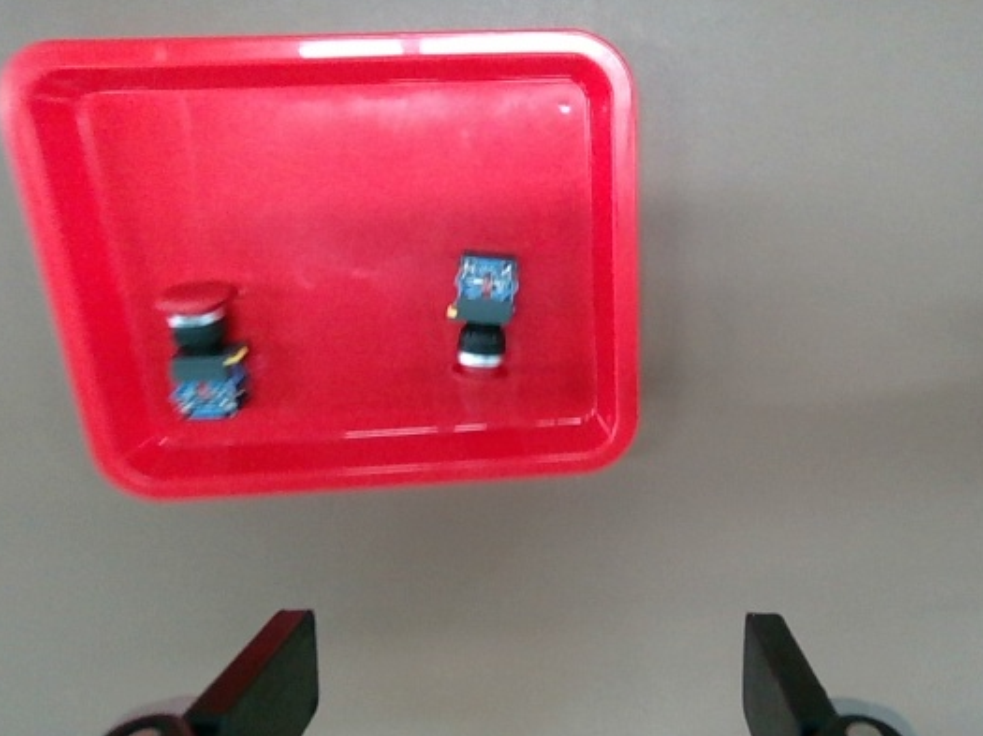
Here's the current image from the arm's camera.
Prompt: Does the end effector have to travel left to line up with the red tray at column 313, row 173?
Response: yep

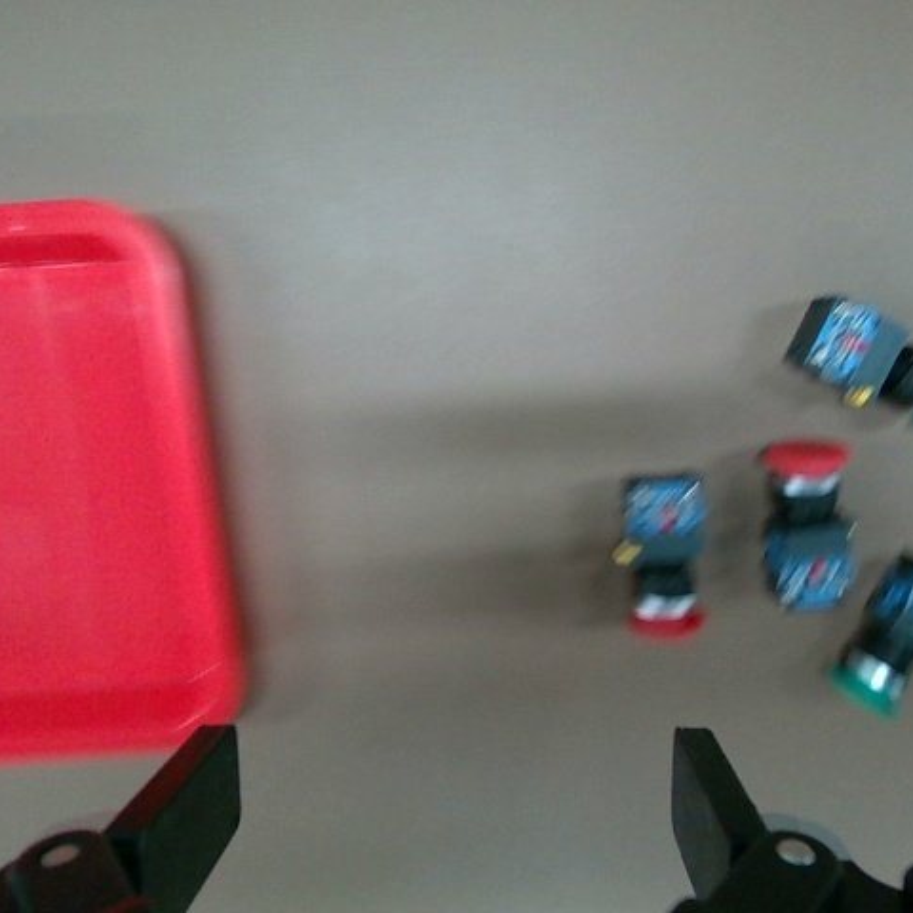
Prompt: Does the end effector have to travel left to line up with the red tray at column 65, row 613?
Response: yep

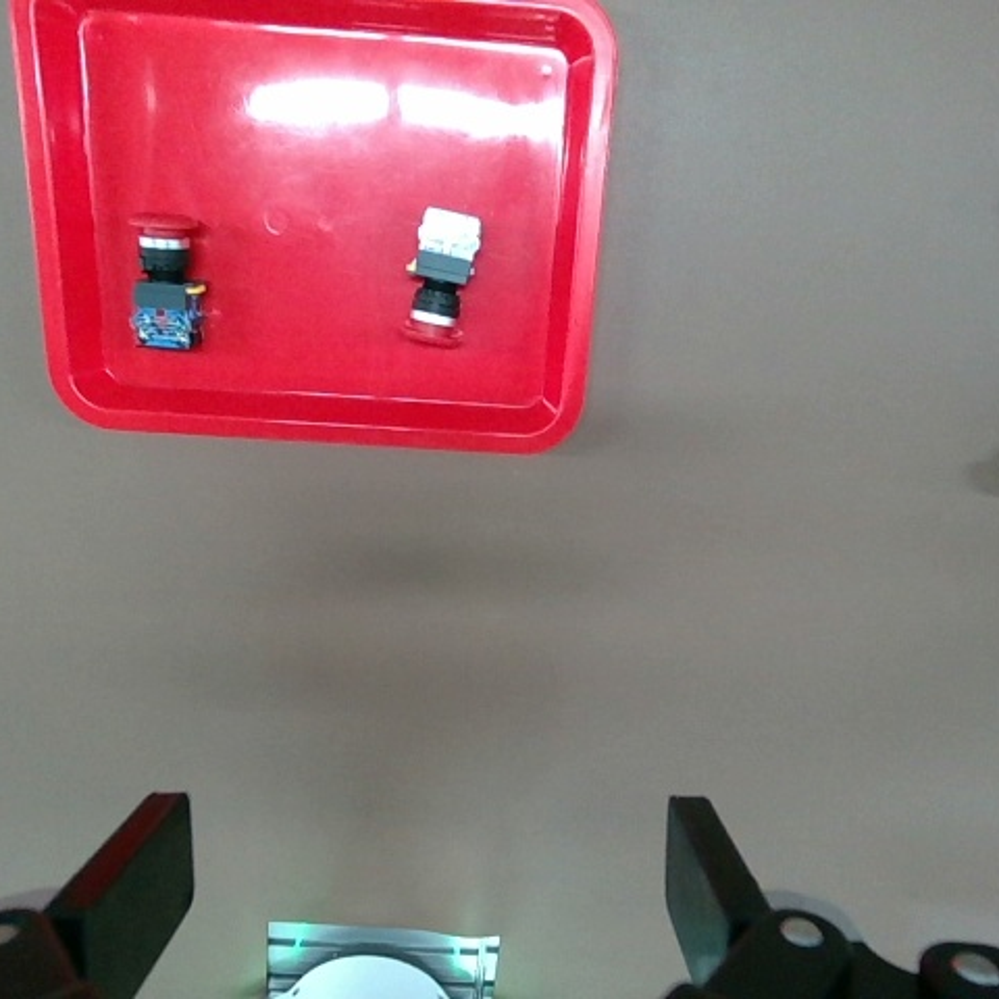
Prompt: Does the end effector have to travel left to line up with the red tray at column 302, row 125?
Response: yep

